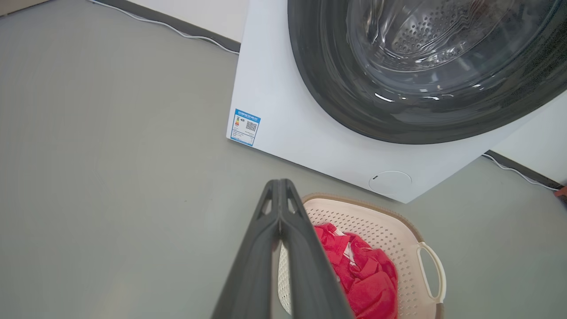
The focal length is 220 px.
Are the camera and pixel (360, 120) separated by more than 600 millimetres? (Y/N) N
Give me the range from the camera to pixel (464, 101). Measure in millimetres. 409 millimetres
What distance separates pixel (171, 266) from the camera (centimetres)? 38.4 centimetres
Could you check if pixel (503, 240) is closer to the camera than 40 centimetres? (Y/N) N
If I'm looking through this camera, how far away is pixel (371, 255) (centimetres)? 49.2 centimetres
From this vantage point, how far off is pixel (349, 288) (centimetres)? 42.2 centimetres
